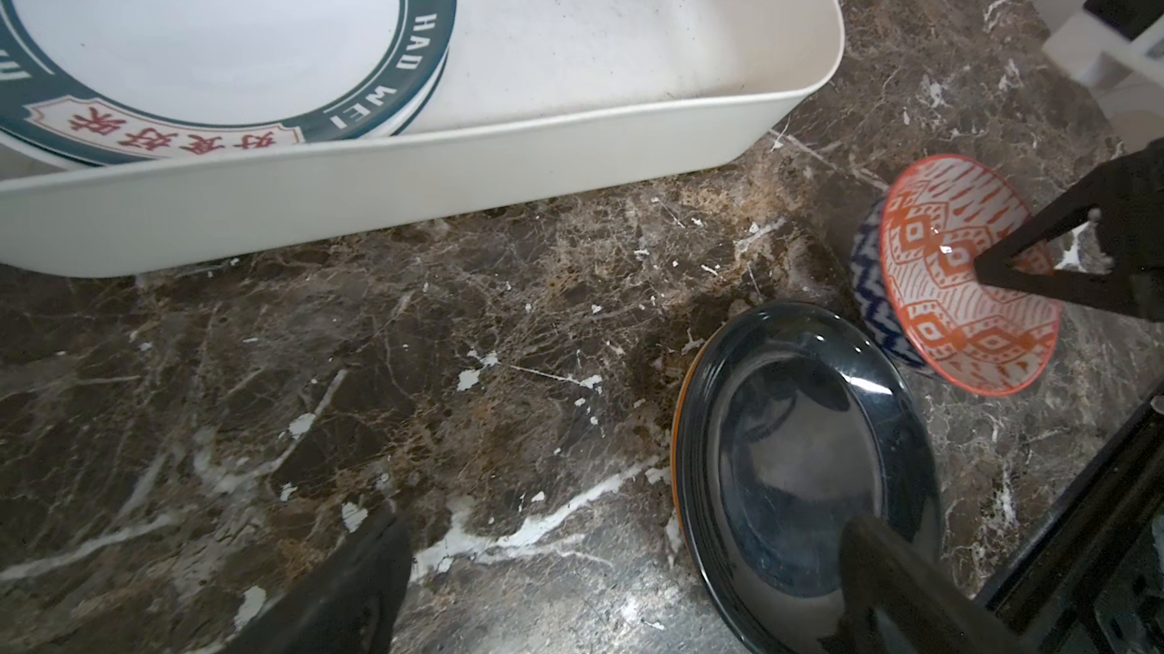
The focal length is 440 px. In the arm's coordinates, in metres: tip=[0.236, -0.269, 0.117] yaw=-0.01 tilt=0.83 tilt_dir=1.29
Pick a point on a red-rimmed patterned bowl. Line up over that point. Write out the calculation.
Red-rimmed patterned bowl: pixel (982, 331)
Spot straight below the gripper: (545, 498)
Offset right in the image ≈ 0.243 m
Offset up in the image ≈ 0.078 m
Image right, in the arm's axes = (cos(yaw), sin(yaw)) = (cos(-0.01), sin(-0.01)) = (1.000, -0.010)
Image up, in the arm's axes = (-sin(yaw), cos(yaw)) = (0.010, 1.000)
Move = offset right · image right + offset up · image up = 0.243 · (1.000, -0.010) + 0.078 · (0.010, 1.000) = (0.244, 0.076) m
Target = tip + move = (0.236, -0.269) + (0.244, 0.076) = (0.480, -0.193) m
Distance to move = √(0.244² + 0.076²) = 0.256 m
Lined up before moving (within 0.02 m)? 0.256 ≥ 0.02, so no
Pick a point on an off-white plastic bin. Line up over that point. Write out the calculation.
Off-white plastic bin: pixel (629, 61)
Spot straight below the gripper: (545, 498)
Offset right in the image ≈ 0.038 m
Offset up in the image ≈ 0.225 m
Image right, in the arm's axes = (cos(yaw), sin(yaw)) = (cos(-0.01), sin(-0.01)) = (1.000, -0.010)
Image up, in the arm's axes = (-sin(yaw), cos(yaw)) = (0.010, 1.000)
Move = offset right · image right + offset up · image up = 0.038 · (1.000, -0.010) + 0.225 · (0.010, 1.000) = (0.040, 0.225) m
Target = tip + move = (0.236, -0.269) + (0.040, 0.225) = (0.276, -0.044) m
Distance to move = √(0.040² + 0.225²) = 0.229 m
Lined up before moving (within 0.02 m)? 0.229 ≥ 0.02, so no
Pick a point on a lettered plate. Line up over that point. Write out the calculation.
Lettered plate: pixel (206, 26)
Spot straight below the gripper: (545, 498)
Offset right in the image ≈ -0.150 m
Offset up in the image ≈ 0.172 m
Image right, in the arm's axes = (cos(yaw), sin(yaw)) = (cos(-0.01), sin(-0.01)) = (1.000, -0.010)
Image up, in the arm's axes = (-sin(yaw), cos(yaw)) = (0.010, 1.000)
Move = offset right · image right + offset up · image up = -0.150 · (1.000, -0.010) + 0.172 · (0.010, 1.000) = (-0.148, 0.173) m
Target = tip + move = (0.236, -0.269) + (-0.148, 0.173) = (0.088, -0.096) m
Distance to move = √((-0.148)² + 0.173²) = 0.228 m
Lined up before moving (within 0.02 m)? 0.228 ≥ 0.02, so no
